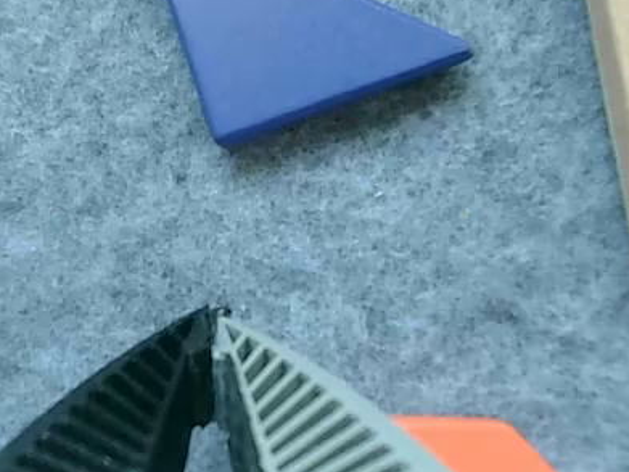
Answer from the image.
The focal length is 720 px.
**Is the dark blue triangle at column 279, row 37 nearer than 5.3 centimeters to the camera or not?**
no

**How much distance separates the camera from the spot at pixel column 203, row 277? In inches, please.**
about 5.2 inches

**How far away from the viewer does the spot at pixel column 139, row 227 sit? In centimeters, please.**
about 13.3 centimeters

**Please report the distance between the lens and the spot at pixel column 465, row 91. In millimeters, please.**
about 131 millimeters

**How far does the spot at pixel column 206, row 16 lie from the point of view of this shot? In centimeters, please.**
about 12.4 centimeters

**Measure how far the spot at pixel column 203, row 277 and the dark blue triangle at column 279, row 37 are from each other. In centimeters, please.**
about 4.5 centimeters

